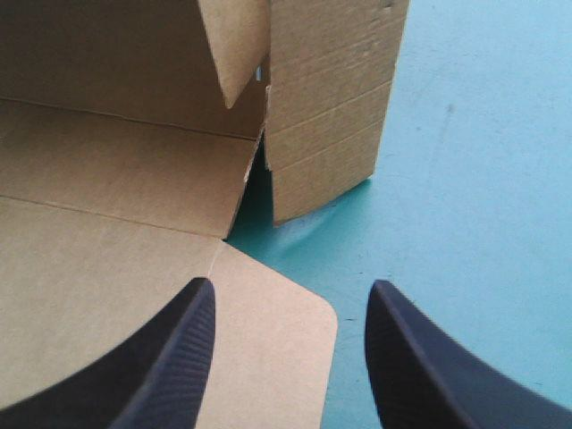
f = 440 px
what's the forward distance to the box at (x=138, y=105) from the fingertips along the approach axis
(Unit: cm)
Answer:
27.8
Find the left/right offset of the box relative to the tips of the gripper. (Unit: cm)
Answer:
12.8 to the left
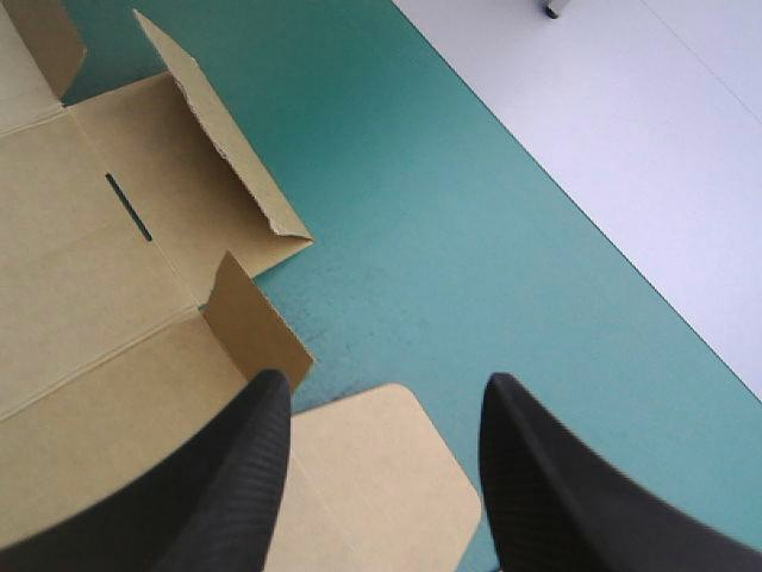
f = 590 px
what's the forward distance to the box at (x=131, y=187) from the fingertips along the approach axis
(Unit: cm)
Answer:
31.7
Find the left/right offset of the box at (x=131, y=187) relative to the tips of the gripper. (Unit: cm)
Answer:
18.3 to the left
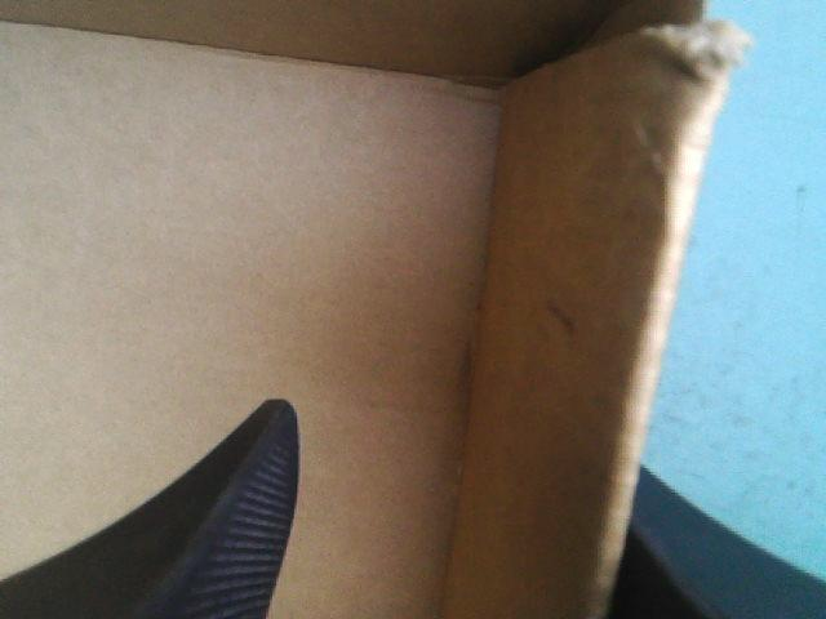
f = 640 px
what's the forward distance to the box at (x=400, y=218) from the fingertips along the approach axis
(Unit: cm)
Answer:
7.5
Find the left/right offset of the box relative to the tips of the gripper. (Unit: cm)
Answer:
0.5 to the left
